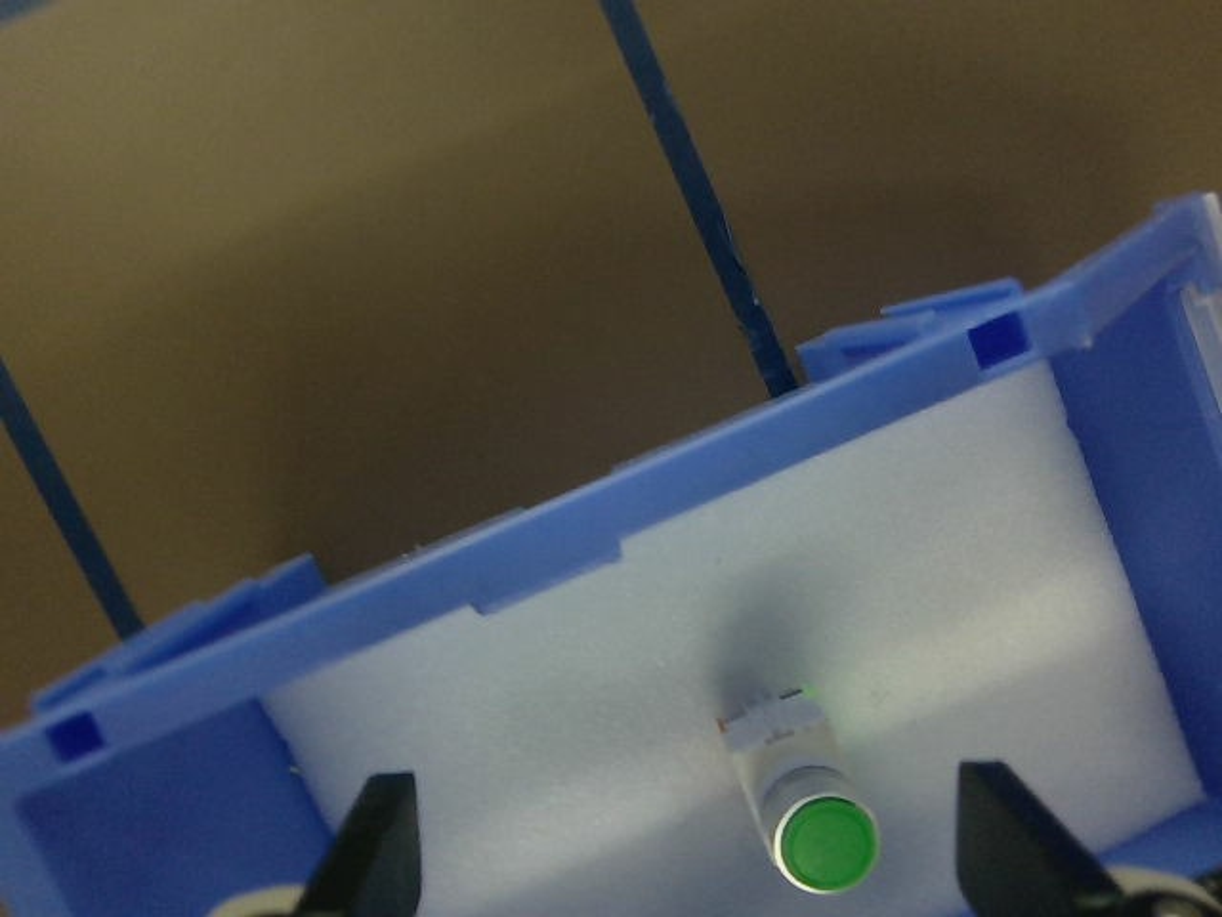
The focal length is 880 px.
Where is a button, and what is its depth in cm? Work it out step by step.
Pixel: (812, 814)
Edges: (776, 845), (877, 845)
Size in pixels = 877 - 776 = 101 px
Actual size ≈ 3.0 cm
Distance from the camera = focal length * actual size / size in pixels = 880 * 3.0 / 101 = 26.1 cm
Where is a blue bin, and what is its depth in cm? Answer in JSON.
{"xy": [573, 554], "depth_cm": 17.2}
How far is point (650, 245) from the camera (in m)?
0.294
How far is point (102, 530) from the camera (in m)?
0.299
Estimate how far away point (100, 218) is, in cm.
28.8
